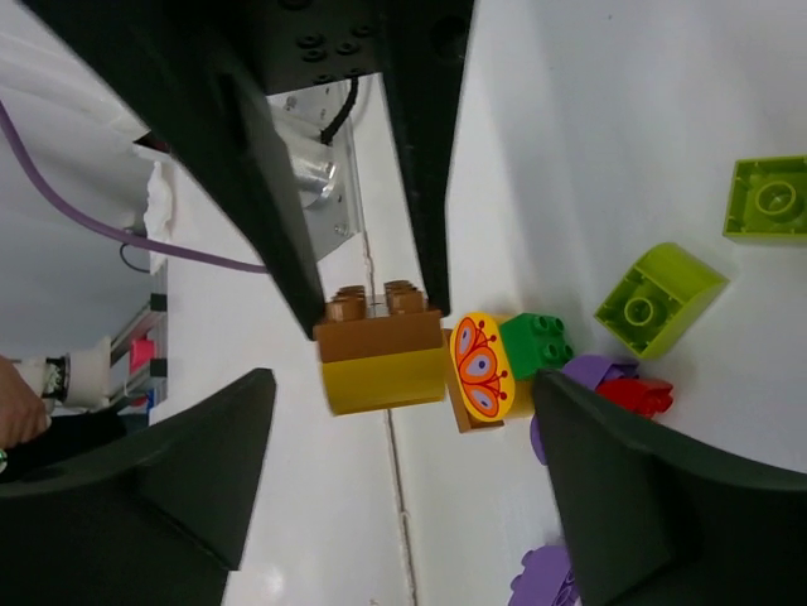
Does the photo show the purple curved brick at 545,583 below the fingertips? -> Yes.
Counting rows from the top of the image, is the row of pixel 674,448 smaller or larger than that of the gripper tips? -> The row number is larger for pixel 674,448.
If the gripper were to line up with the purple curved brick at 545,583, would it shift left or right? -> It's right for the purple curved brick at 545,583.
